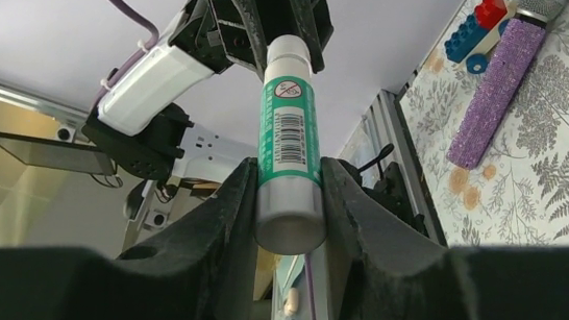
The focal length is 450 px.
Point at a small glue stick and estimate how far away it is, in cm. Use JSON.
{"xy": [290, 227], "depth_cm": 11.7}
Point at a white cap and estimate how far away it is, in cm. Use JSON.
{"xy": [287, 46], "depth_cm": 18.1}
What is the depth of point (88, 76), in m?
0.904
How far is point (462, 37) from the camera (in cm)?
59.0
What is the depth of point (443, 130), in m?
0.650
